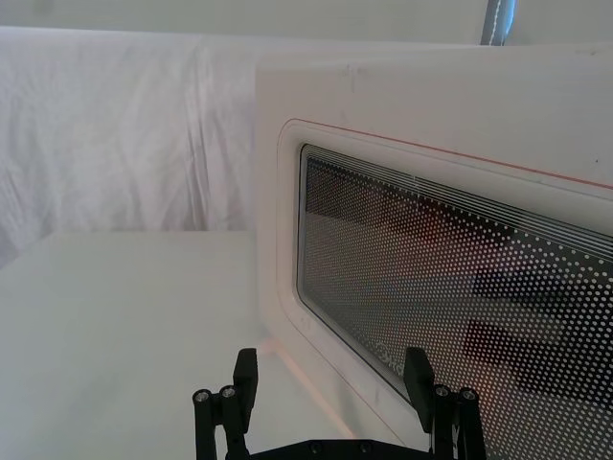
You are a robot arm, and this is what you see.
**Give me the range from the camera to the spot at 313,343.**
29.6 cm

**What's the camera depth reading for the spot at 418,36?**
84.4 cm

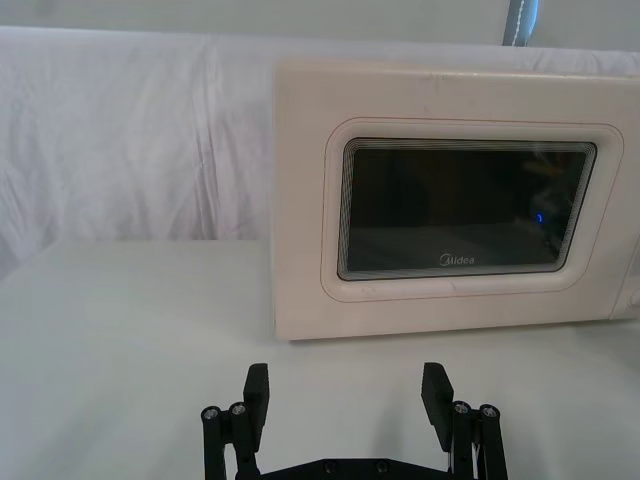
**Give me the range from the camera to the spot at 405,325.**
38.5 cm

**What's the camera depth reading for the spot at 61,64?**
59.0 cm

